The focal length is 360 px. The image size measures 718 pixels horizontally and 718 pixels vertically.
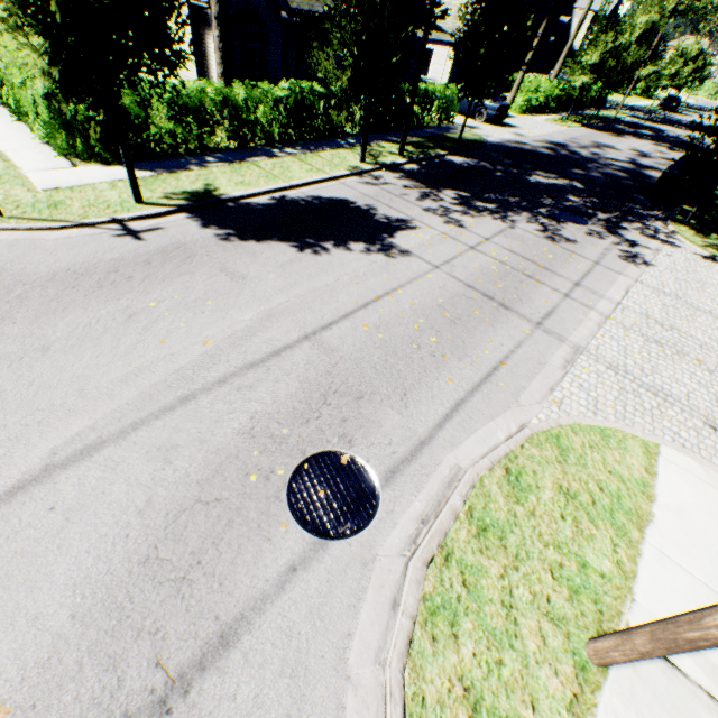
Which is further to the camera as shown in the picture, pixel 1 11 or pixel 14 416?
pixel 1 11

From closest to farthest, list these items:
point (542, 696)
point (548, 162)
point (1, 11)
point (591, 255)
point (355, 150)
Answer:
1. point (542, 696)
2. point (1, 11)
3. point (591, 255)
4. point (355, 150)
5. point (548, 162)

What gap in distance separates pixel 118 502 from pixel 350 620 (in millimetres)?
2802

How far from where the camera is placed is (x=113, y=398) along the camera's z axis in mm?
4883

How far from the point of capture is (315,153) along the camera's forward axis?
1338 cm

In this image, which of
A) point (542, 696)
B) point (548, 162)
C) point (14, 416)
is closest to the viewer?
point (542, 696)

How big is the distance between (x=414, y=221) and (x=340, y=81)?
5091 millimetres

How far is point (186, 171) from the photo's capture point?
10469 millimetres

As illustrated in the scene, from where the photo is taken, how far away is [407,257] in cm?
893

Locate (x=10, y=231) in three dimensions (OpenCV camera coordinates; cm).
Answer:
(-702, -256, 723)

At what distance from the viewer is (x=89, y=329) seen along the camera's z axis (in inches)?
225

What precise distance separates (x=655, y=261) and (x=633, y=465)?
29.2ft

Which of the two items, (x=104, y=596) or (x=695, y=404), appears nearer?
(x=104, y=596)

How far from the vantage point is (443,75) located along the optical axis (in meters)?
33.8

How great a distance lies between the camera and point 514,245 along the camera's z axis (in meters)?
10.4

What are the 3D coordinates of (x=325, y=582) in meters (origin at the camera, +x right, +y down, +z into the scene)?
(-0.34, 2.32, 3.72)

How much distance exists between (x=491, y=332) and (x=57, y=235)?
9.10 meters

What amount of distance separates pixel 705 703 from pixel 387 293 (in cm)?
687

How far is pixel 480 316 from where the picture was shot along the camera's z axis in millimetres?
7559

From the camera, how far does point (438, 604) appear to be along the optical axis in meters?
3.67

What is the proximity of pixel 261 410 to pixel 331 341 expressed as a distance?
1.85 meters

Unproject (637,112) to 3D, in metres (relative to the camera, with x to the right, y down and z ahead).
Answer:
(31.94, -28.21, 41.12)
